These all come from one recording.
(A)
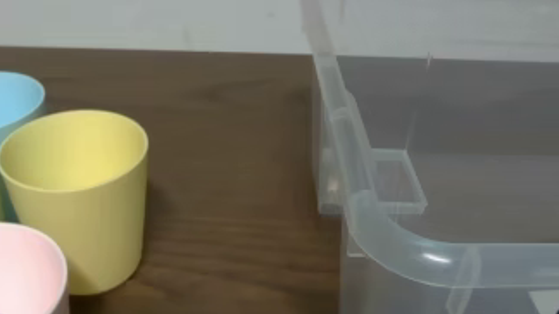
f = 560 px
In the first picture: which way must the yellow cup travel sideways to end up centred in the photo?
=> Right.
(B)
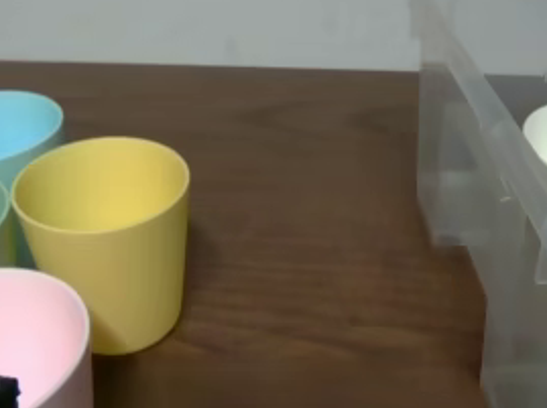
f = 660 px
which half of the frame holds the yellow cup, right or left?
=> Left.
